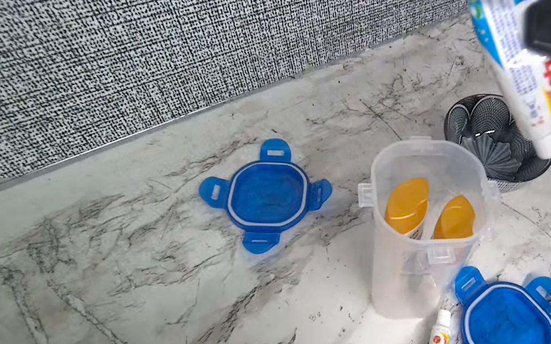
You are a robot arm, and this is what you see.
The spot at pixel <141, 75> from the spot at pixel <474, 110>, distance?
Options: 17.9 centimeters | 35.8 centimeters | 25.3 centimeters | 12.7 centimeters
35.8 centimeters
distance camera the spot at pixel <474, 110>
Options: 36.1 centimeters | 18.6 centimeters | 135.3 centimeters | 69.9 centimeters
36.1 centimeters
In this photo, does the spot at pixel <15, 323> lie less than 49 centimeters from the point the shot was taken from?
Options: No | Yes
Yes
